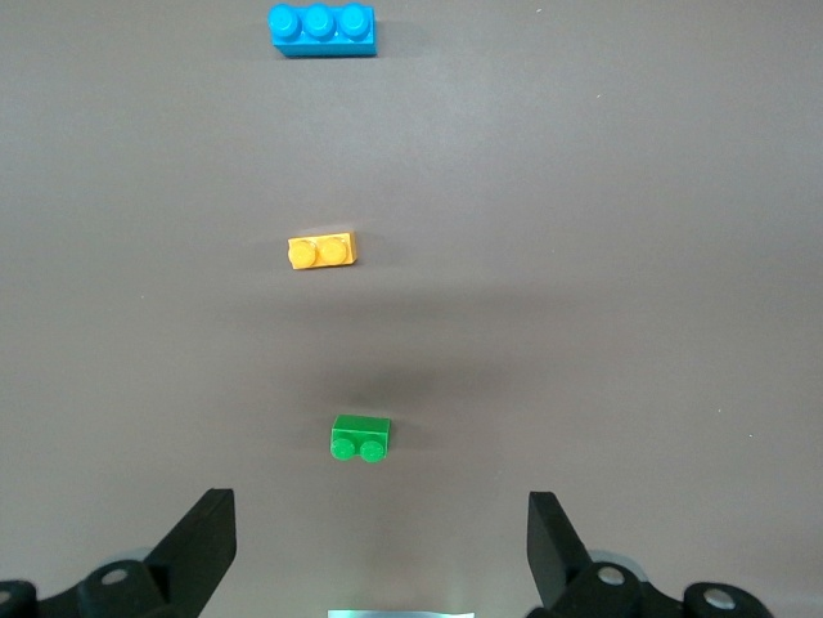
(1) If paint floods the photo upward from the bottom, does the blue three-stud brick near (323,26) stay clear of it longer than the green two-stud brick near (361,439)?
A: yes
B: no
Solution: A: yes
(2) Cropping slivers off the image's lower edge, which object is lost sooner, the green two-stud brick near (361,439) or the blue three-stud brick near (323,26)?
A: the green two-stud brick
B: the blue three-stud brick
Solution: A: the green two-stud brick
